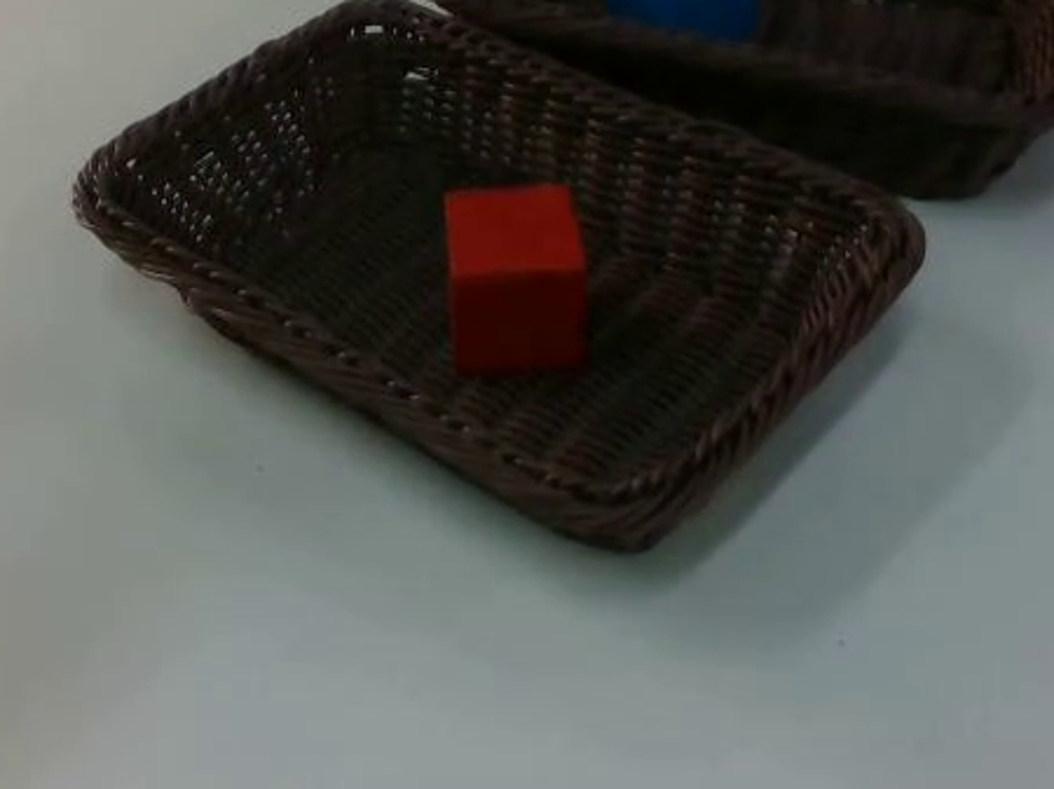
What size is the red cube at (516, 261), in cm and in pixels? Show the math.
Actual span ≈ 6.8 cm
Edge pixels: (513, 189), (522, 371)
Span in the image = sqrt((522 - 513)^2 + (371 - 189)^2) = 182 px
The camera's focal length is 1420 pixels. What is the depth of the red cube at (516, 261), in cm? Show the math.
Distance = focal length * actual span / span in the image = 1420 * 6.8 / 182 = 53.1 cm
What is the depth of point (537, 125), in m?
0.603
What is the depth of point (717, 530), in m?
0.507
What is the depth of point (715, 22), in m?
0.660
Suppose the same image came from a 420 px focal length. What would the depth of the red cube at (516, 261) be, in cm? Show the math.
Distance = focal length * actual span / span in the image = 420 * 6.8 / 182 = 15.7 cm
